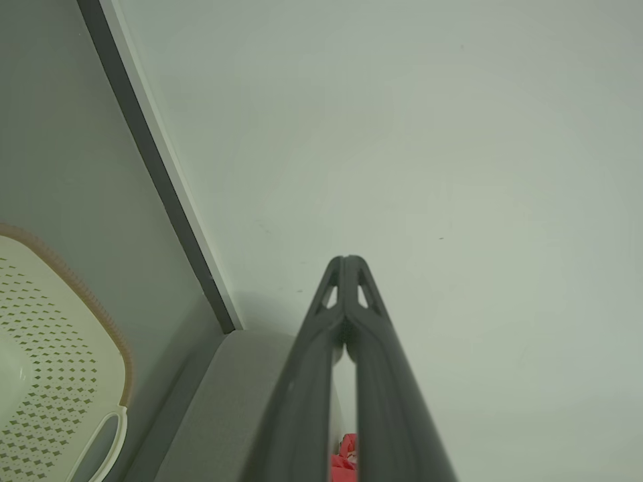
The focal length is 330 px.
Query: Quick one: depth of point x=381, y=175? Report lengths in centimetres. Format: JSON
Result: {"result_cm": 61.6}
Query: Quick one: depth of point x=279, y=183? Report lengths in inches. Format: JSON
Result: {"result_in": 25.5}
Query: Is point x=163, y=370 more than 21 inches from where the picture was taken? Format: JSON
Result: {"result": true}
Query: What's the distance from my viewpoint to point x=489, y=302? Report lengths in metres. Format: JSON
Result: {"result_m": 0.736}
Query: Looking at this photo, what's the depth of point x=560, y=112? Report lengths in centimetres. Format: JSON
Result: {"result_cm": 51.9}
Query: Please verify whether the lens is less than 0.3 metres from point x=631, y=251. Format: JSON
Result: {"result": false}
